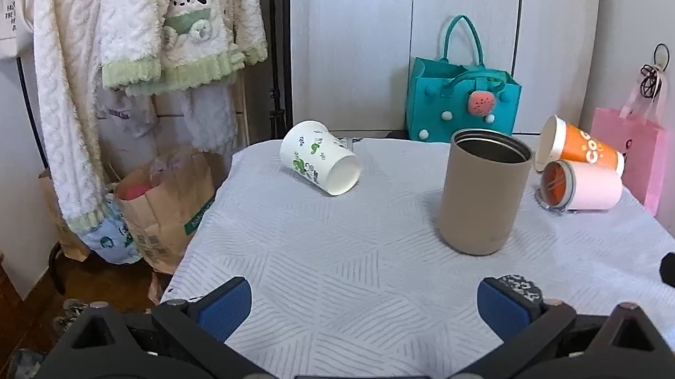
Which way should the orange cup @ (562, 141) slide to get closer to the centre of the photo, right or left? -> left
Does dragging the brown paper bag @ (162, 220) leftward take it away from the middle of the image? -> yes
Subtracting the camera distance of the beige tumbler from that of the orange cup @ (562, 141), is the result negative or positive? -> positive
If the image were flipped only top to bottom, which side of the beige tumbler would the white paper cup @ (310, 150) be on, left or right? -> left
For the beige tumbler to come late in a sideways sweep across the picture, which side should the sweep start on, left or right? -> left
Facing the camera, which way do I nudge the orange cup @ (562, 141) so it gets nearer the white paper cup @ (310, 150), my left or right? -> right
